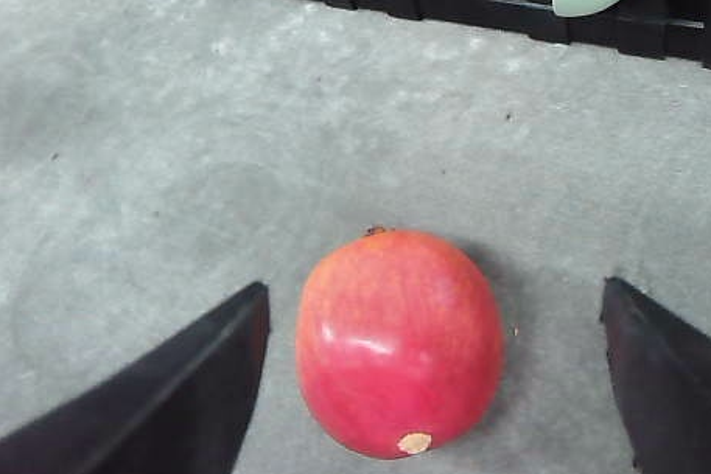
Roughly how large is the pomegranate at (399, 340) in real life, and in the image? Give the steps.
Real size ~ 7.6 cm
Opposite edges: (399, 230), (399, 457)
Size in the image = 457 - 230 = 227 px
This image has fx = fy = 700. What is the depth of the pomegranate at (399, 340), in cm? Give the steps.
Depth = focal length * real size / size in the image = 700 * 7.6 / 227 = 23.4 cm
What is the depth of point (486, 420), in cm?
27.3
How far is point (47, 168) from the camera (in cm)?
44.7
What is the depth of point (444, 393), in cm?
23.2
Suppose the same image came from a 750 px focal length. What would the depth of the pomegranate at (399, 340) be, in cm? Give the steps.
Depth = focal length * real size / size in the image = 750 * 7.6 / 227 = 25.1 cm
